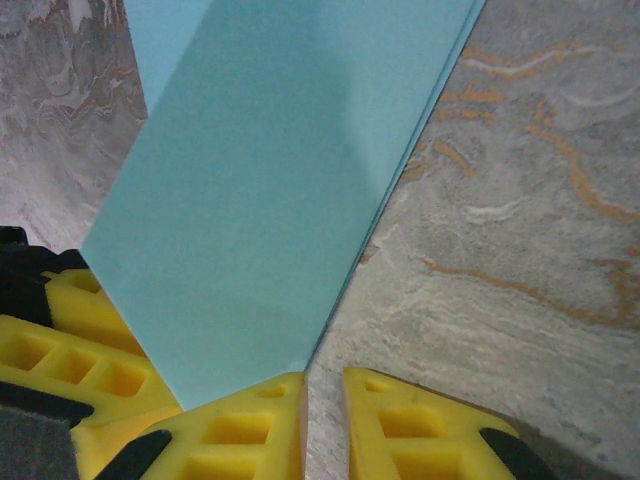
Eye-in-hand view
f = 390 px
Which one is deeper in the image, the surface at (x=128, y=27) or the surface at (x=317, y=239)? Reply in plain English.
Between the surface at (x=317, y=239) and the surface at (x=128, y=27), the more distant from the lens is the surface at (x=128, y=27).

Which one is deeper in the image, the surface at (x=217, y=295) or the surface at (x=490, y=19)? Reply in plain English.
Between the surface at (x=490, y=19) and the surface at (x=217, y=295), the more distant from the lens is the surface at (x=217, y=295).

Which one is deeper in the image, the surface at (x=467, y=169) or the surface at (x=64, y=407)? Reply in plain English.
Between the surface at (x=64, y=407) and the surface at (x=467, y=169), the more distant from the lens is the surface at (x=64, y=407).

